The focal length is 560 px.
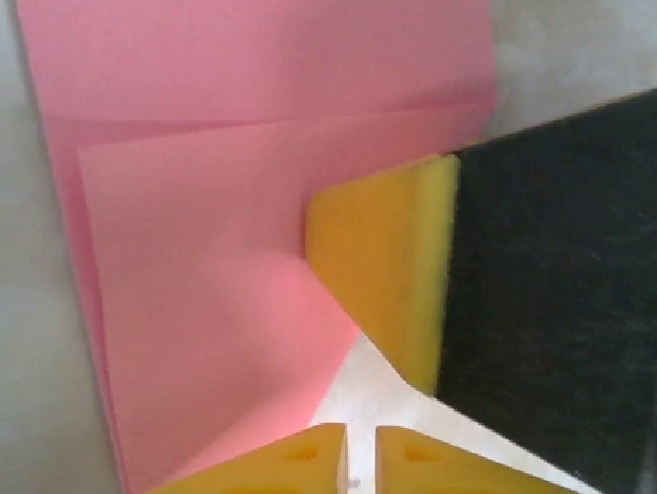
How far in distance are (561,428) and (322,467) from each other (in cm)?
3.2

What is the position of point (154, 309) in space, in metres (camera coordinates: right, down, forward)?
(-0.029, 0.011, 0.095)

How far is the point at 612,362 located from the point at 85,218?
77 millimetres

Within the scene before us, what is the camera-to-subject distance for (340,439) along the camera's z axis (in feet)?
0.274

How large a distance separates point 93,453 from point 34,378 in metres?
0.016

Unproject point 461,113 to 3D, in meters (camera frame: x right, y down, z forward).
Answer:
(0.031, -0.030, 0.126)

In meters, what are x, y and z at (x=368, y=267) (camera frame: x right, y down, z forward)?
(0.006, 0.003, 0.084)

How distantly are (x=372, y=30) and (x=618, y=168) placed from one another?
0.066m

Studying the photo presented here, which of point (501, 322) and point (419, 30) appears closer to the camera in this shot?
point (501, 322)

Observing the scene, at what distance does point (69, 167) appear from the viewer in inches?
3.37

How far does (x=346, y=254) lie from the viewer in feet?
0.299

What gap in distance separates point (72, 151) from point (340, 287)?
1.83 inches

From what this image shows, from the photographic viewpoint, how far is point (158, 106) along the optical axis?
91 millimetres

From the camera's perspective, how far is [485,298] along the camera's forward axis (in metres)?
0.068

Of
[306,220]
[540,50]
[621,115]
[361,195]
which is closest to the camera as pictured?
[621,115]

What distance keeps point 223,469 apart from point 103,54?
0.063 metres

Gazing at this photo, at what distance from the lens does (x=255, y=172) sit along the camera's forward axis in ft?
0.333

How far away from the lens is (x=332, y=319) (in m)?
0.114

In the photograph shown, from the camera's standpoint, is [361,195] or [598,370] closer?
[598,370]

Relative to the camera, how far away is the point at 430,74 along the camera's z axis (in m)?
0.120

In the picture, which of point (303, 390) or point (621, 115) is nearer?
point (621, 115)

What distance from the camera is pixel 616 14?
0.497 feet

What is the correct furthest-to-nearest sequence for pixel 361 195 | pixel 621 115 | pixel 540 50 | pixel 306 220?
1. pixel 540 50
2. pixel 306 220
3. pixel 361 195
4. pixel 621 115
